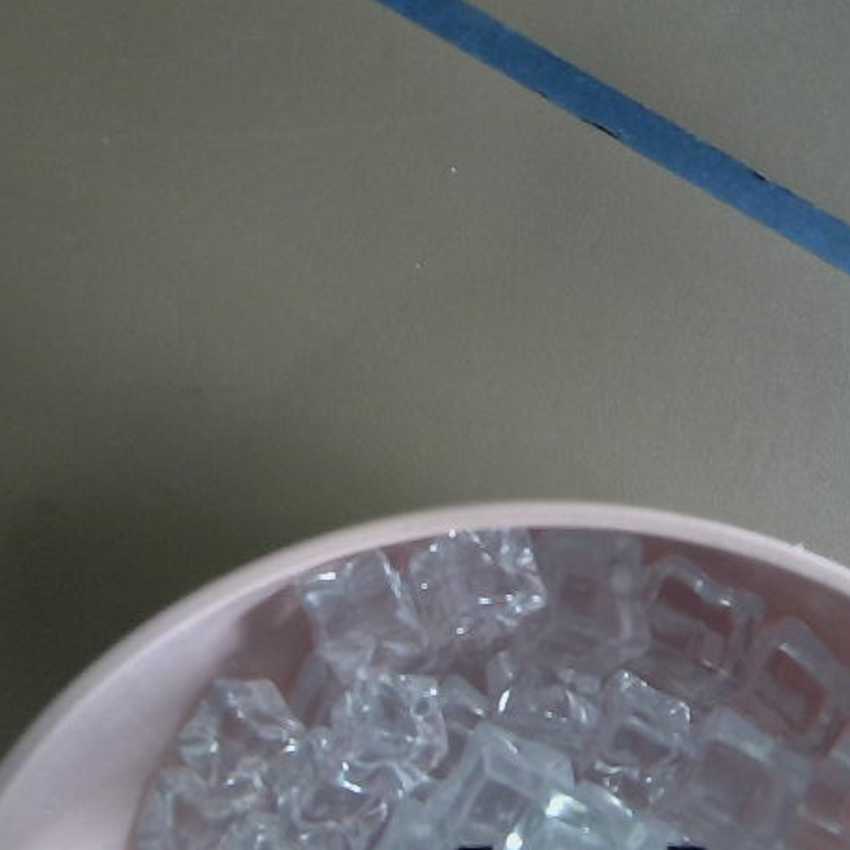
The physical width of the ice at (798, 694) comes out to 1 in.
